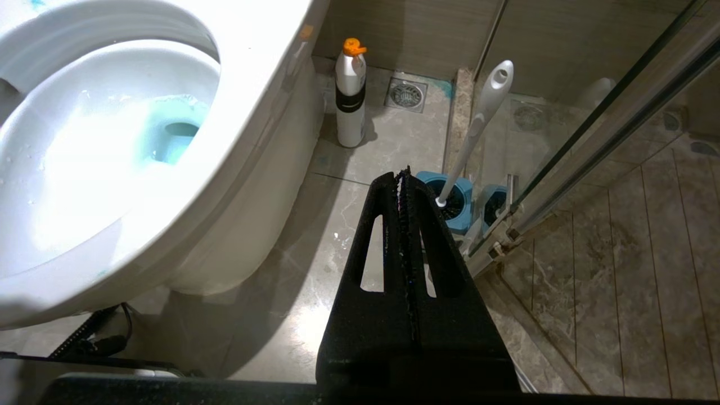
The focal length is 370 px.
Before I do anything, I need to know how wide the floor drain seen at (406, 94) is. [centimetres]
roughly 9.7 cm
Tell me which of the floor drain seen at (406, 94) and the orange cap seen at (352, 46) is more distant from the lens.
the floor drain
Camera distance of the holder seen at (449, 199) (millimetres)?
roughly 606 mm
